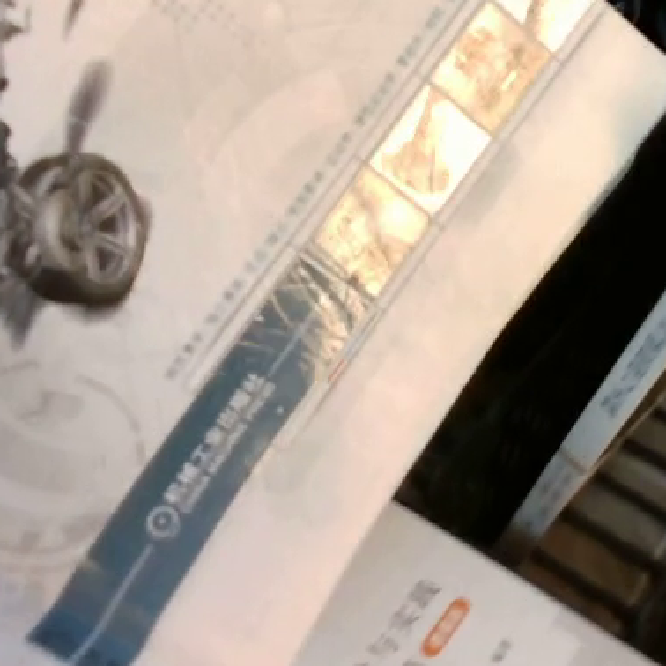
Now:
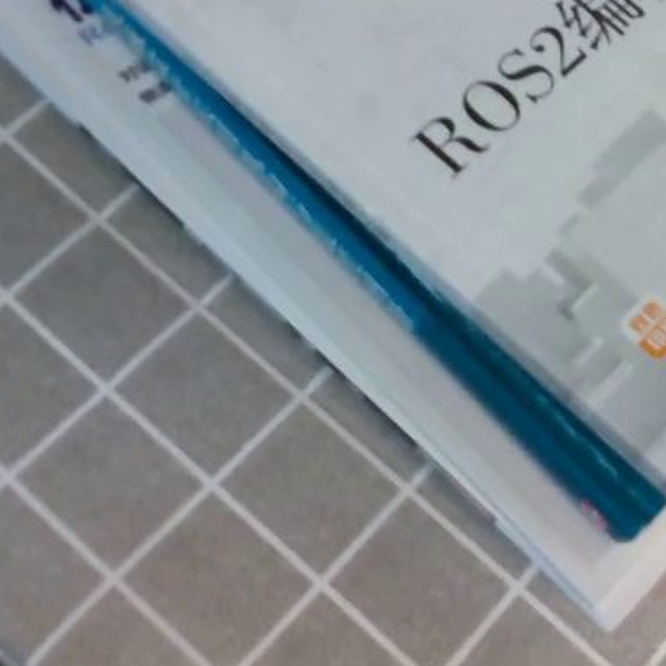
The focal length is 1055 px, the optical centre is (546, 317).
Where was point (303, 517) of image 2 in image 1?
out of view
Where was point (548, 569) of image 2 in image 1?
out of view
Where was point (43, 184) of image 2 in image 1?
out of view
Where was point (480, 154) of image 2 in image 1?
out of view
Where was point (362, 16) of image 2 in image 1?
out of view
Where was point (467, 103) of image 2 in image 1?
out of view
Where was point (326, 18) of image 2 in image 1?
out of view
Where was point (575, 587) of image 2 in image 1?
out of view
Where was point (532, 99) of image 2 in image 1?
out of view
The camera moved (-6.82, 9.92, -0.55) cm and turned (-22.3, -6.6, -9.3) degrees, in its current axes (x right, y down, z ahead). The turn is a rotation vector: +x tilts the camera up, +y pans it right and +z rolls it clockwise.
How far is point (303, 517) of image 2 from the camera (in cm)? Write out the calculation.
In image 1: out of view, so can't triangulate
Depth by eye ≈ 34.5 cm
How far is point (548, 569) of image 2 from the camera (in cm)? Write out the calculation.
In image 1: out of view, so can't triangulate
Depth by eye ≈ 33.6 cm
